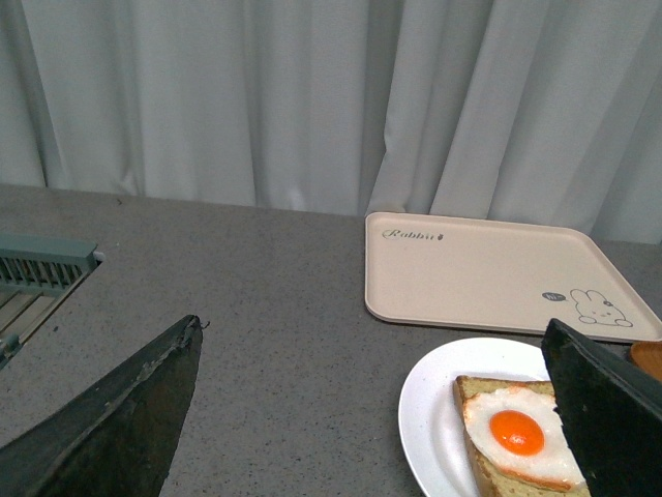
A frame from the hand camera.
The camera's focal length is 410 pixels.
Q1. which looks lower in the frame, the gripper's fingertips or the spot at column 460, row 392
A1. The spot at column 460, row 392

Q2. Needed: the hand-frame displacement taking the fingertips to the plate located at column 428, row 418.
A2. Right 79 mm, down 247 mm and forward 169 mm

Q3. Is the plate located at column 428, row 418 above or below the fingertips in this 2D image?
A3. Below

